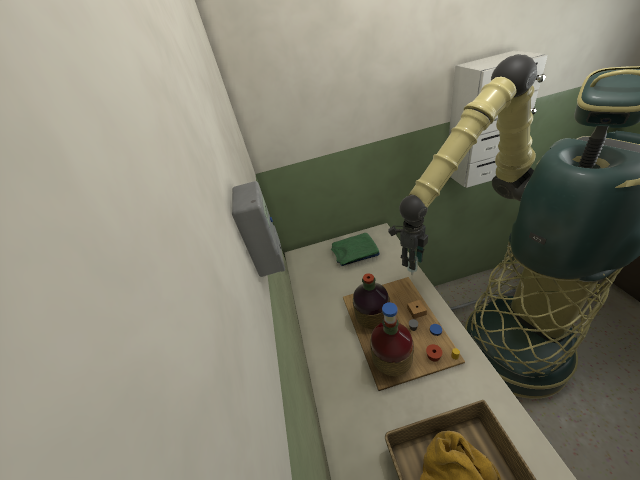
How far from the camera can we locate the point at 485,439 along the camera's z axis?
0.904m

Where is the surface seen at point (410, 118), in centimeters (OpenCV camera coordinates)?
(45.7, -61.3, 148.3)

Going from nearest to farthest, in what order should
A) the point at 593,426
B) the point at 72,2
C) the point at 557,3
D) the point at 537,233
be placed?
1. the point at 72,2
2. the point at 537,233
3. the point at 557,3
4. the point at 593,426

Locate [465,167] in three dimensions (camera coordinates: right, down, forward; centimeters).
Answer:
(75.4, -37.6, 152.3)

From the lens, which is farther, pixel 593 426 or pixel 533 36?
pixel 593 426

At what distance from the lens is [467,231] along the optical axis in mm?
2060

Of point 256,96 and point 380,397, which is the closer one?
point 380,397

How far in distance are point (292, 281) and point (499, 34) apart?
60.28 inches

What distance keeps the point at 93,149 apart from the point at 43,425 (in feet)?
0.571

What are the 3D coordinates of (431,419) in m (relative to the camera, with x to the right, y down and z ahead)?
(0.341, 0.549, 0.898)

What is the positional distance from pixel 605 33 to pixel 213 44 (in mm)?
1865

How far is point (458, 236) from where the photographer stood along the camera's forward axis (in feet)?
6.791

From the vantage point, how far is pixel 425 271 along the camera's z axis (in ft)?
7.266

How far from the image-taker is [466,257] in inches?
87.61

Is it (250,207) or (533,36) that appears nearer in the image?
(250,207)

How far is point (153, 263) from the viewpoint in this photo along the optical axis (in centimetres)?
24.8

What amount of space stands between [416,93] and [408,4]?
0.351 metres

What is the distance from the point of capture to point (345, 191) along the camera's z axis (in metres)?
1.649

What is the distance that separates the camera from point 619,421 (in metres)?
1.494

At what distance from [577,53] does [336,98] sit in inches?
49.60

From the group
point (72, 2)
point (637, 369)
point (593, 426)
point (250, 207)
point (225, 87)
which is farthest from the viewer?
point (637, 369)

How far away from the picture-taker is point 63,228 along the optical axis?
0.163 metres

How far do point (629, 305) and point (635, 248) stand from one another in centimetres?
127.5
